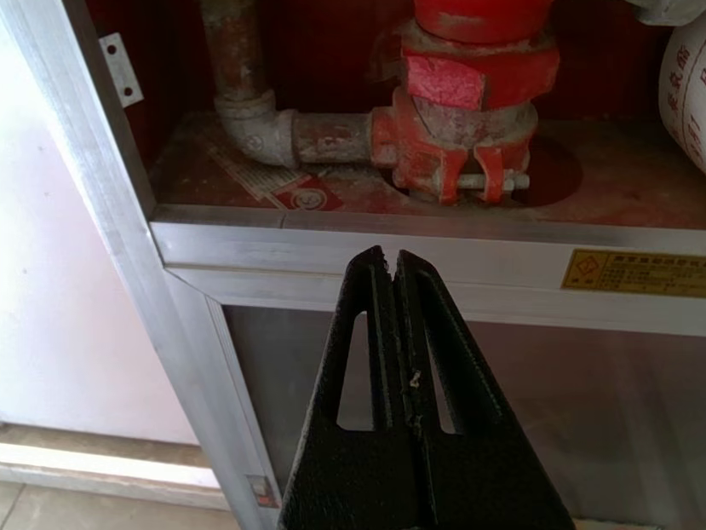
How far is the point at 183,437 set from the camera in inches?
40.52

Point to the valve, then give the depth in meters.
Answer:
(470, 77), 0.294 meters

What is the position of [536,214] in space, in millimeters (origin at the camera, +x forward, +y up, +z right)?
(332, 30, 109)

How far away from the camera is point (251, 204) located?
1.195ft

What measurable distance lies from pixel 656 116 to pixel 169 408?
84.6 centimetres

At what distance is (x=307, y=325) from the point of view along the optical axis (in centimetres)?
39.2

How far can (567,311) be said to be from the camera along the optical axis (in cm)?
34.7

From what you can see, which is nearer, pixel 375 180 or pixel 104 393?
pixel 375 180

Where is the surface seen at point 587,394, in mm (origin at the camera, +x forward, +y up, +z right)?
(409, -96, 173)

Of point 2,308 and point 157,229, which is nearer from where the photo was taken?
point 157,229

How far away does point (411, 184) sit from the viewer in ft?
1.178

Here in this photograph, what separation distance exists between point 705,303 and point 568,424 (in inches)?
6.22

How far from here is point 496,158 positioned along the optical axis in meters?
0.322

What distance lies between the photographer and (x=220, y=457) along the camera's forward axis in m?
0.562

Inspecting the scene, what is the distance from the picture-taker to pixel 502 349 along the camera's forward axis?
1.259 feet

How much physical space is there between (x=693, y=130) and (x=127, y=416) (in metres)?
0.974

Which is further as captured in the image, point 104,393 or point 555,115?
point 104,393

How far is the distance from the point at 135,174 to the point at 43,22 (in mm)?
92
